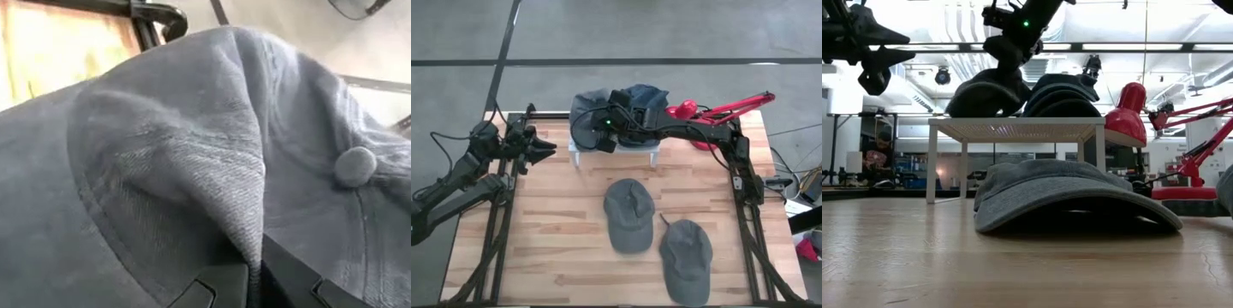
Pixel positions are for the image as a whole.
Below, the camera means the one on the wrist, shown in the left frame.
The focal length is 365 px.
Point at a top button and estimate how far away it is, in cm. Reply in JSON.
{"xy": [355, 165], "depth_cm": 12.8}
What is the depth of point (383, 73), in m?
2.846
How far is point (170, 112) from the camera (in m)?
0.116
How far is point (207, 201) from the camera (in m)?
0.094
